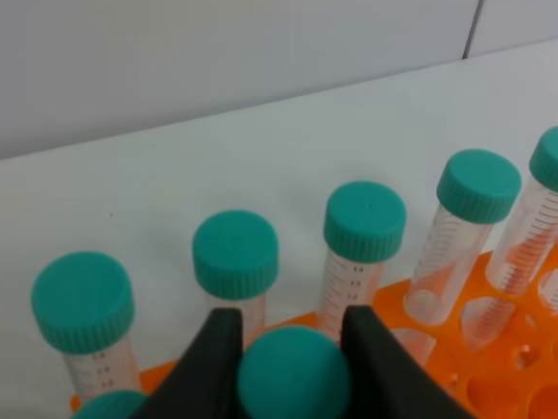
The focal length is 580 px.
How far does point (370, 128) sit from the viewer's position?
0.398 meters

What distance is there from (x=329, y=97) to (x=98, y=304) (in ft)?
1.045

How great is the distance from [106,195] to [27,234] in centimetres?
4.7

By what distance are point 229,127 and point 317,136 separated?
0.059 m

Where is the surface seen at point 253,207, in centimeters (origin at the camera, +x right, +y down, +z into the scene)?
(-1.5, -0.1, 33.8)

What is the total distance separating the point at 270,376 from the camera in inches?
4.03

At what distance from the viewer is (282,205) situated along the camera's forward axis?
0.341m

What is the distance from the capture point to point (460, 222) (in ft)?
0.594

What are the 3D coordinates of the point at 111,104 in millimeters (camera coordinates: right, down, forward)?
(-103, -65, 360)

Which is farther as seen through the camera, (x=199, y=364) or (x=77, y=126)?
(x=77, y=126)

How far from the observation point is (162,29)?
336mm

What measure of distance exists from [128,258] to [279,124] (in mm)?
146

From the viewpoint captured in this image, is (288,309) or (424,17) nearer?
(288,309)

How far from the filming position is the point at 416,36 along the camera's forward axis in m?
0.424

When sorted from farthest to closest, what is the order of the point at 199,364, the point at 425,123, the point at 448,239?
1. the point at 425,123
2. the point at 448,239
3. the point at 199,364

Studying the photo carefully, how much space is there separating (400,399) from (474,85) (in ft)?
1.307

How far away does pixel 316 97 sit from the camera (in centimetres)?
42.0

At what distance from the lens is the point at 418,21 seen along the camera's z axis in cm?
41.6

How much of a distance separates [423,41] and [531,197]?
0.859 feet

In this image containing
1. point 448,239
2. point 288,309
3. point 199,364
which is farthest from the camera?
point 288,309

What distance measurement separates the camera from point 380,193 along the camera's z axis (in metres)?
0.165

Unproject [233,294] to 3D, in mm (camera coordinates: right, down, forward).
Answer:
(-11, 21, 147)

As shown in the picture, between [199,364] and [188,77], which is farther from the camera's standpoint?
[188,77]
